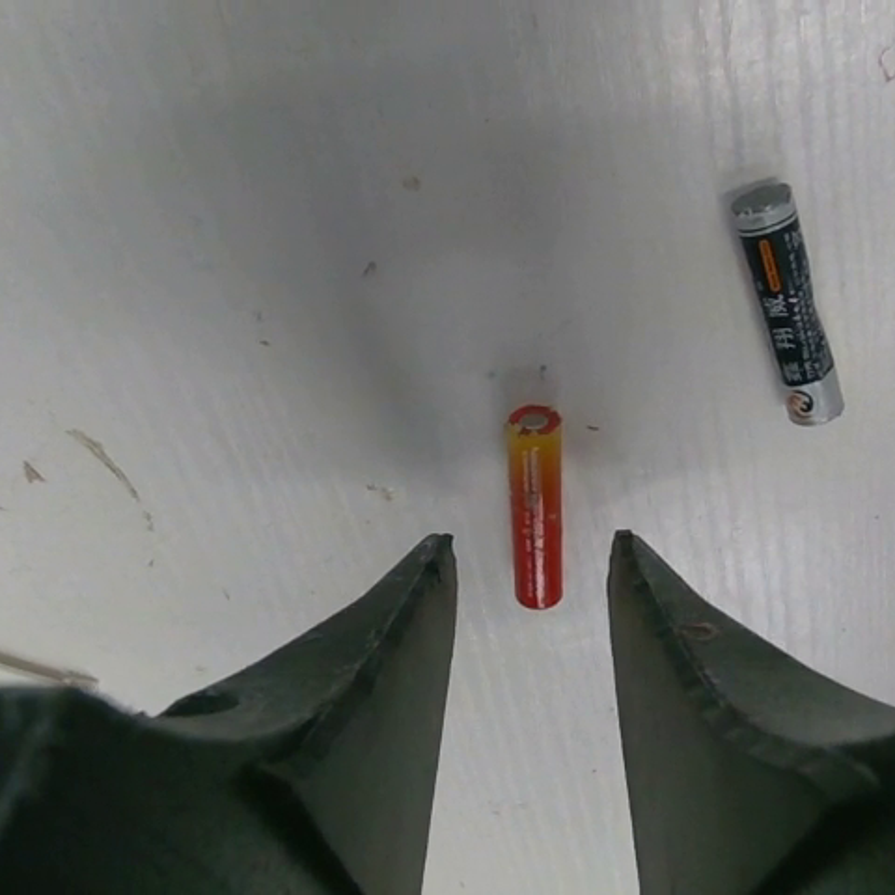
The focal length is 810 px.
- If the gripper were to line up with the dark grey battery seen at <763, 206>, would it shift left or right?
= right
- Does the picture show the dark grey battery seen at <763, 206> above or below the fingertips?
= above
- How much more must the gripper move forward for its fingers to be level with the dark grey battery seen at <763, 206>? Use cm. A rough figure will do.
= 3
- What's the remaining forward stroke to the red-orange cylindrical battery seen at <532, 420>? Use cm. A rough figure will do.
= 2
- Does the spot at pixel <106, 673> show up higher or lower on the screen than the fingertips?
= lower
